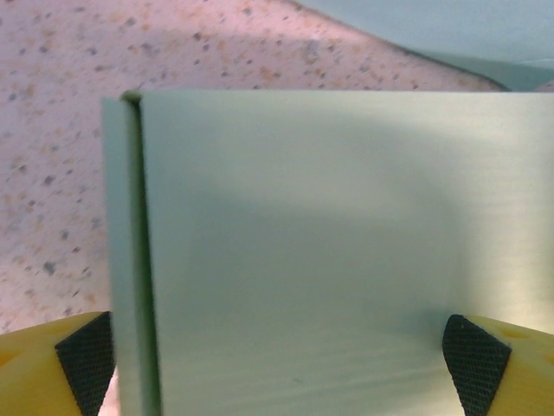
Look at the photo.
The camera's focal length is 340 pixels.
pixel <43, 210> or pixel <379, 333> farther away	Pixel <43, 210>.
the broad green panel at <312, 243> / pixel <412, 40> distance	9.1 cm.
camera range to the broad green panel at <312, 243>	8.3 cm.
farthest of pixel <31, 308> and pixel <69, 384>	Pixel <31, 308>.
